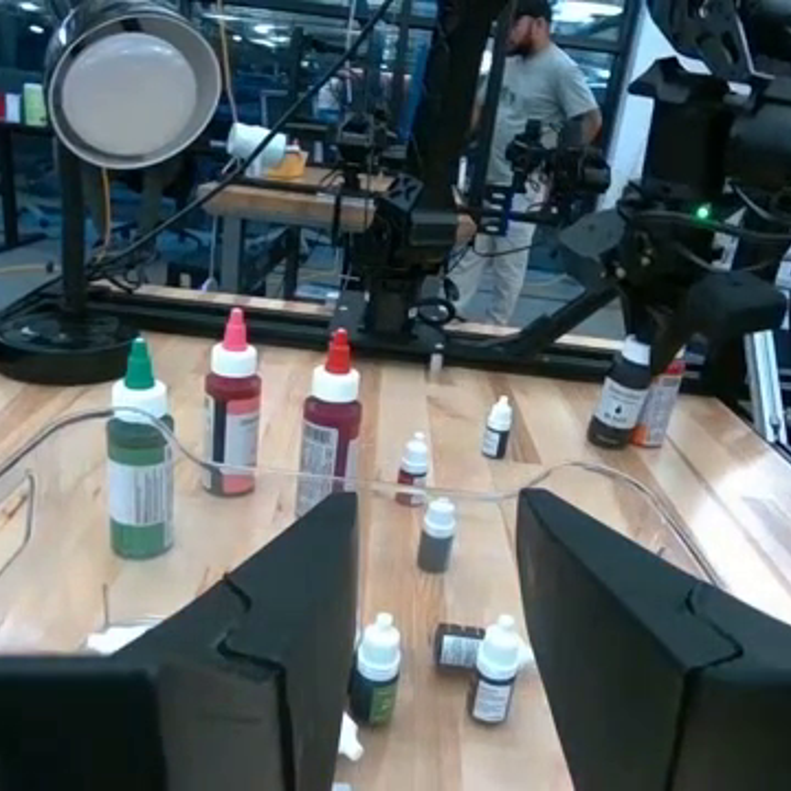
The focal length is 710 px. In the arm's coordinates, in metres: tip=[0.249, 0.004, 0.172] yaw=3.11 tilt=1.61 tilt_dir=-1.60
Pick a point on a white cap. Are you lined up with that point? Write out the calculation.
White cap: at (381, 655)
Where the gripper would land, going straight down: below the image
Gap right in the image ≈ 0.007 m
Gap up in the image ≈ 0.151 m
Image right, in the arm's axes = (cos(yaw), sin(yaw)) = (cos(3.11), sin(3.11)) = (-1.000, 0.032)
Image up, in the arm's axes = (-sin(yaw), cos(yaw)) = (-0.032, -1.000)
Move = gap right × image right + gap up × image up = 0.007 × (-1.000, 0.032) + 0.151 × (-0.032, -1.000) = (-0.012, -0.151) m
Target = tip + move = (0.249, 0.004) + (-0.012, -0.151) = (0.237, -0.147) m
Distance to move = √((-0.012)² + (-0.151)²) = 0.151 m
Lined up (within 0.02 m)? 0.151 ≥ 0.02, so no
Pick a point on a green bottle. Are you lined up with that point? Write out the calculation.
Green bottle: at (141, 453)
Where the gripper would land, going straight down: below the image
Gap right in the image ≈ -0.123 m
Gap up in the image ≈ 0.246 m
Image right, in the arm's axes = (cos(yaw), sin(yaw)) = (cos(3.11), sin(3.11)) = (-1.000, 0.032)
Image up, in the arm's axes = (-sin(yaw), cos(yaw)) = (-0.032, -1.000)
Move = gap right × image right + gap up × image up = -0.123 × (-1.000, 0.032) + 0.246 × (-0.032, -1.000) = (0.115, -0.250) m
Target = tip + move = (0.249, 0.004) + (0.115, -0.250) = (0.364, -0.246) m
Distance to move = √(0.115² + (-0.250)²) = 0.275 m
Lined up (within 0.02 m)? 0.275 ≥ 0.02, so no
